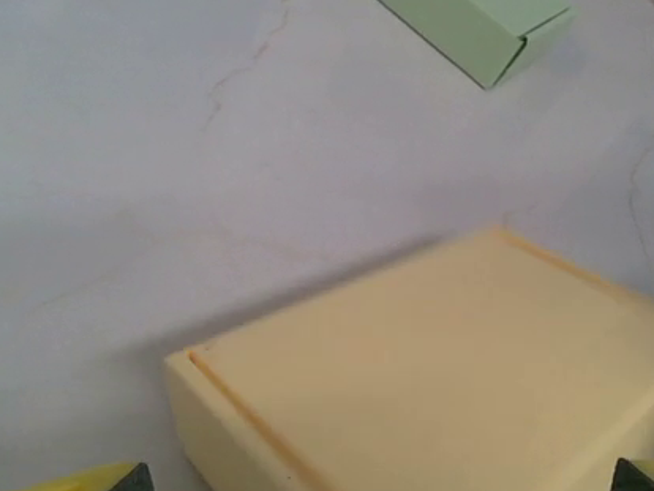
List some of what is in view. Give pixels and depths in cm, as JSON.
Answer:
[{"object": "yellow paper box", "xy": [452, 406], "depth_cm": 16.2}]

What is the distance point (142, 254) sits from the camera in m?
0.24

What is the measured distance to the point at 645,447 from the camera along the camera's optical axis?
0.19 m

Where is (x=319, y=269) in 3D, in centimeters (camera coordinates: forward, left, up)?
(27.1, 0.3, -1.0)

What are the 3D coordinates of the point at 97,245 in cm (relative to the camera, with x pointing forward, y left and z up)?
(24.1, 8.6, 0.0)

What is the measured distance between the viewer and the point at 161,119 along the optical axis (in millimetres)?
293

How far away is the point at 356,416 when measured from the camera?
0.16 meters

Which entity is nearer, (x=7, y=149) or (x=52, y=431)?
(x=52, y=431)

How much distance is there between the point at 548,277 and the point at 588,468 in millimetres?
89

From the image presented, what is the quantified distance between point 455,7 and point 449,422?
12.63 inches

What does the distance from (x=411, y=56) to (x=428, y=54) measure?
1.7 centimetres

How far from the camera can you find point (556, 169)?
15.33 inches

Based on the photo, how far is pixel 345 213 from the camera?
29.7cm

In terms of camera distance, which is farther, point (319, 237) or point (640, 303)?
point (319, 237)

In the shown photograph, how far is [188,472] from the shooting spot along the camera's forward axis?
0.662 feet

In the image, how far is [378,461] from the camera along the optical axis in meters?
0.14

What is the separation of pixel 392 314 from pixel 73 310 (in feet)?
0.37
